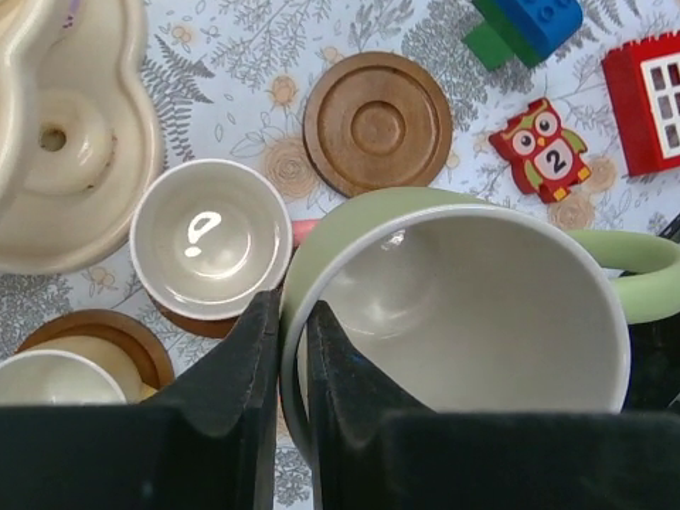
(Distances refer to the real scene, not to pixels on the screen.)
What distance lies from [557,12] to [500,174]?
0.396 feet

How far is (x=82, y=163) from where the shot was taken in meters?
0.338

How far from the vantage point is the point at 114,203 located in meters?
0.364

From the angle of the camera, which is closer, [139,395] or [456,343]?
[456,343]

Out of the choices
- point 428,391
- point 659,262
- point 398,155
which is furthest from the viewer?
point 398,155

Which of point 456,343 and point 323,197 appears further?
point 323,197

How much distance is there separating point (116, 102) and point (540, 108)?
303 mm

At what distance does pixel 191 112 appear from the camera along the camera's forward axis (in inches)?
15.03

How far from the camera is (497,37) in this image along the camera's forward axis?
1.279 ft

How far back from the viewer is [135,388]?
0.305 meters

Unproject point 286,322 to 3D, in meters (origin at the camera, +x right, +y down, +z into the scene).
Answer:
(-0.012, 0.015, 0.127)

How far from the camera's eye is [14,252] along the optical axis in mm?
348

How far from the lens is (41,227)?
1.162ft

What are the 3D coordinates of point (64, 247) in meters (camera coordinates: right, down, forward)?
(-0.183, -0.005, 0.357)

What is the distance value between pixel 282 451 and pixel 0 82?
0.295 m

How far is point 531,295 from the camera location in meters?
0.157

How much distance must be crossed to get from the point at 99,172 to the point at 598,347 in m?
0.314
